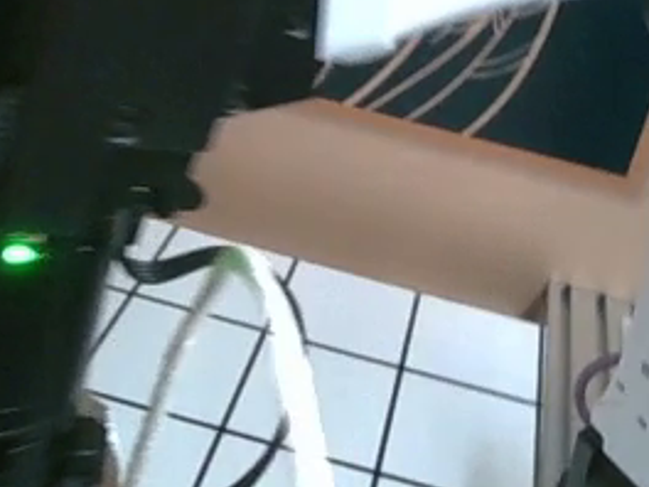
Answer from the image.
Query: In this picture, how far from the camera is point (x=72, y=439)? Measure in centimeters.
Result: 21.2 centimeters
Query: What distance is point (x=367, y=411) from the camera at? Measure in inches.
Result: 26.0 inches
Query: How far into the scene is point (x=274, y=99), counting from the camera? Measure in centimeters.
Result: 17.6 centimeters
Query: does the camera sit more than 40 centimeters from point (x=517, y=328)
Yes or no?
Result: yes
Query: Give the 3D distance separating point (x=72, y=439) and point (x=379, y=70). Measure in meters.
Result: 0.581 meters
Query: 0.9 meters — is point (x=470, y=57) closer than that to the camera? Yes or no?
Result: yes
